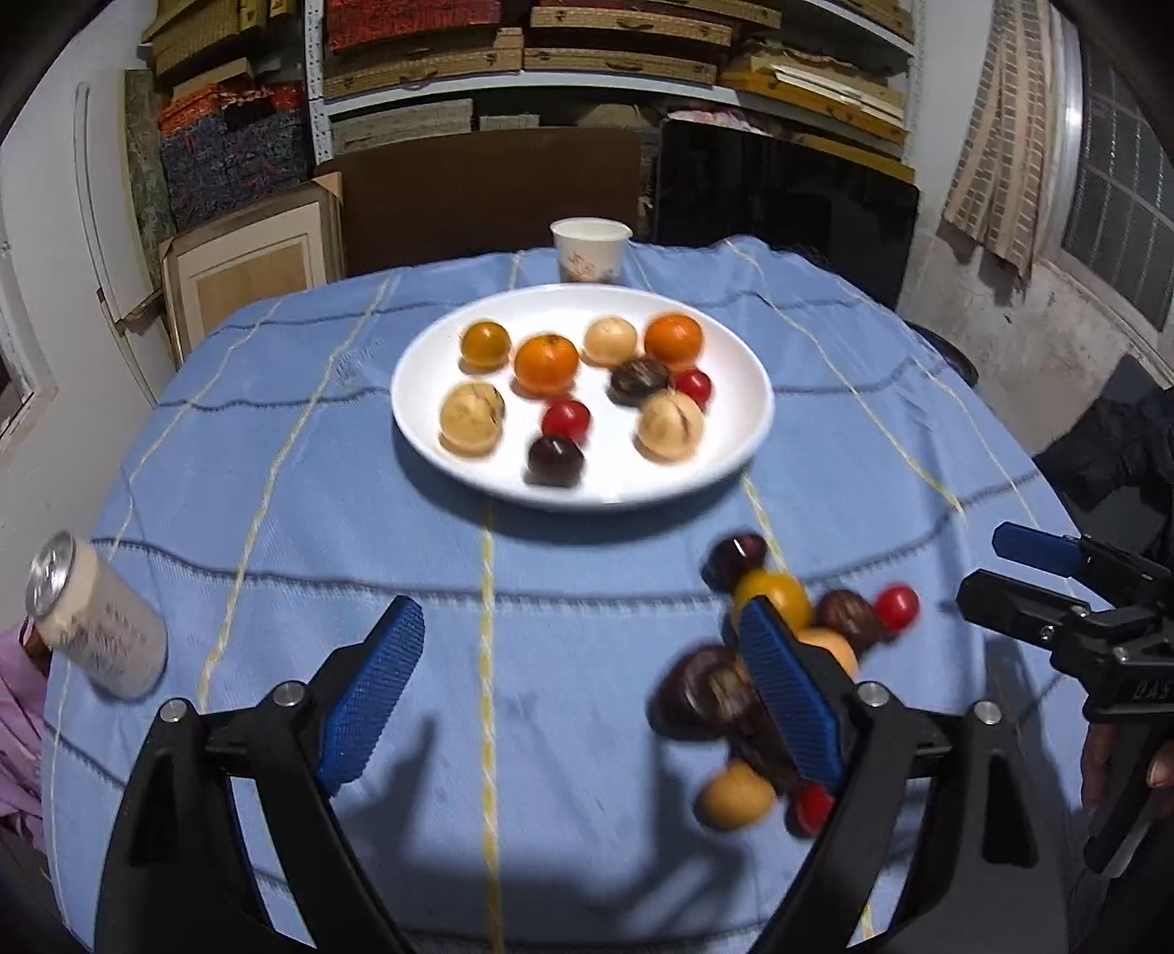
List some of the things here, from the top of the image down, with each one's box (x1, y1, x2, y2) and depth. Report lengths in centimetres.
1. brown wooden board: [318, 128, 640, 274]; 98.5 cm
2. wooden picture frame: [161, 173, 345, 364]; 91.1 cm
3. white paper cup: [550, 217, 632, 283]; 36.2 cm
4. white oval plate: [390, 284, 774, 510]; 29.0 cm
5. beige round fruit: [583, 316, 638, 368]; 32.4 cm
6. dark brown chestnut: [609, 357, 671, 407]; 29.4 cm
7. red cherry tomato: [671, 368, 713, 411]; 28.7 cm
8. beige round fruit: [440, 382, 505, 456]; 24.7 cm
9. beige round fruit: [637, 391, 705, 462]; 25.2 cm
10. red cherry tomato: [541, 400, 591, 444]; 25.9 cm
11. dark brown chestnut: [528, 435, 584, 487]; 23.5 cm
12. dark brown chestnut: [701, 531, 768, 594]; 20.6 cm
13. red cherry tomato: [874, 584, 919, 633]; 18.7 cm
14. dark brown chestnut: [814, 589, 894, 658]; 18.3 cm
15. dark brown chestnut: [649, 644, 762, 741]; 16.3 cm
16. beige round fruit: [696, 760, 777, 832]; 13.1 cm
17. red cherry tomato: [793, 782, 835, 837]; 12.8 cm

